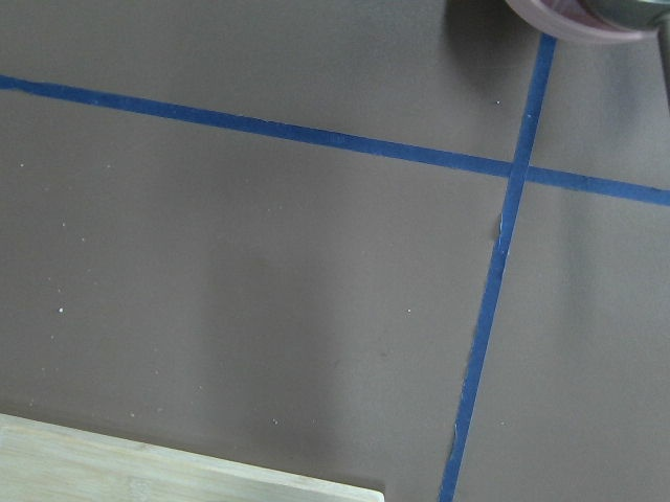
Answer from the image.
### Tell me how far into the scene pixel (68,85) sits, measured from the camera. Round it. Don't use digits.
Thirty-three centimetres.

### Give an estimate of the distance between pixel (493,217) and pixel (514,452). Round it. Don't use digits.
Sixteen centimetres.

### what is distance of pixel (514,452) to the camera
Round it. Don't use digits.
Thirty-three centimetres.

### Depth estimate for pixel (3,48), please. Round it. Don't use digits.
Thirty-three centimetres.

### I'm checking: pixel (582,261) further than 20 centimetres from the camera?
Yep.

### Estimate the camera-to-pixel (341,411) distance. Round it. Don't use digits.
Thirty-four centimetres.

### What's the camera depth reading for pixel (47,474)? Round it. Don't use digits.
Thirty-four centimetres.

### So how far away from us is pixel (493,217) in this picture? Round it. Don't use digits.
Thirty-two centimetres.

